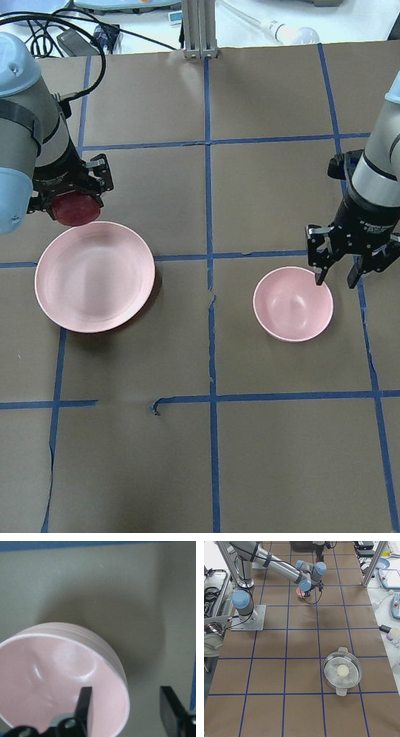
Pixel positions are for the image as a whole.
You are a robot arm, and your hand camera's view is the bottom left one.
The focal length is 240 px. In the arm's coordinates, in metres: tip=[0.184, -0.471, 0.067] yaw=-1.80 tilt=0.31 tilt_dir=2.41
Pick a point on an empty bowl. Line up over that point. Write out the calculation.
Empty bowl: pixel (41, 680)
Going straight down, the gripper lands at: (127, 691)
Offset right in the image ~ -0.092 m
Offset up in the image ~ -0.038 m, ignoring height (the point only appears above the landing spot because of the viewpoint)
Image right, in the arm's axes = (cos(yaw), sin(yaw)) = (cos(-1.80), sin(-1.80)) = (-0.227, -0.974)
Image up, in the arm's axes = (-sin(yaw), cos(yaw)) = (0.974, -0.227)
Move = offset right * image right + offset up * image up = -0.092 * (-0.227, -0.974) + (-0.038) * (0.974, -0.227) = (-0.016, 0.098) m
Target = tip + move = (0.184, -0.471) + (-0.016, 0.098) = (0.168, -0.373) m
Length of the move = sqrt((-0.016)**2 + 0.098**2) = 0.099 m
Lined up before moving (within 0.02 m)? 0.099 >= 0.02, so no
